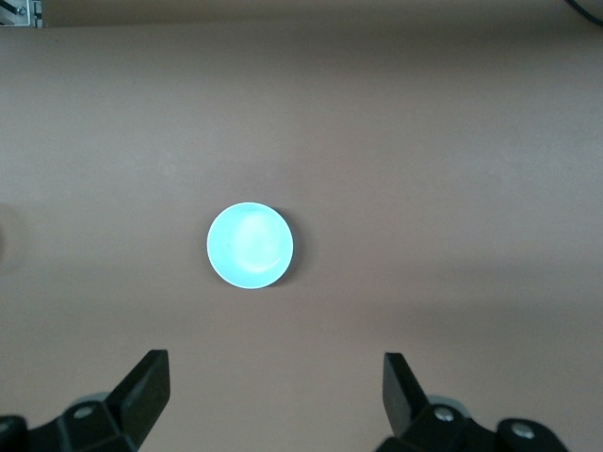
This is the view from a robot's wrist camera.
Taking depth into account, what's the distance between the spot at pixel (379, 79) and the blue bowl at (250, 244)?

0.302m

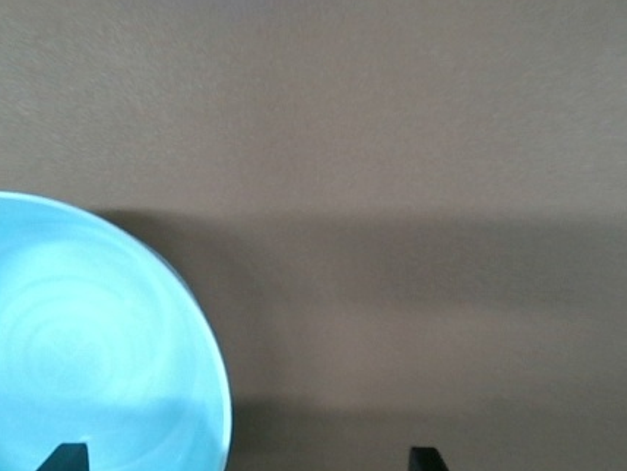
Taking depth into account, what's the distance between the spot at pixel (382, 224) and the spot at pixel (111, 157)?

0.092m

